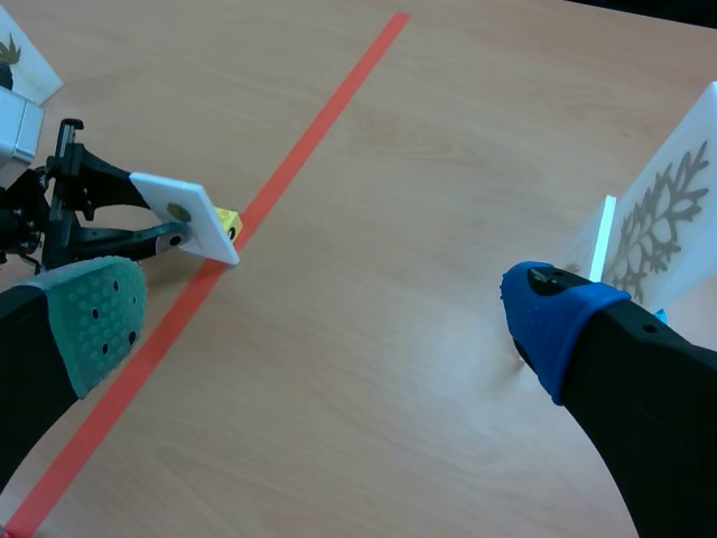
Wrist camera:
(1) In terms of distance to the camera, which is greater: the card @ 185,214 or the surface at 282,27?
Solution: That would be the surface at 282,27.
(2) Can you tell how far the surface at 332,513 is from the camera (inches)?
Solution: About 10.7 inches.
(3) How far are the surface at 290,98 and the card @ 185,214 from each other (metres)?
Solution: They're about 0.205 metres apart.
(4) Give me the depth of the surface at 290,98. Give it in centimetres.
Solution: 46.0 centimetres.
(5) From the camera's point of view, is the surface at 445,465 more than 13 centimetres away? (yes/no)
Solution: Yes
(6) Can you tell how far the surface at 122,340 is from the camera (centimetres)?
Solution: It's roughly 10.2 centimetres from the lens.
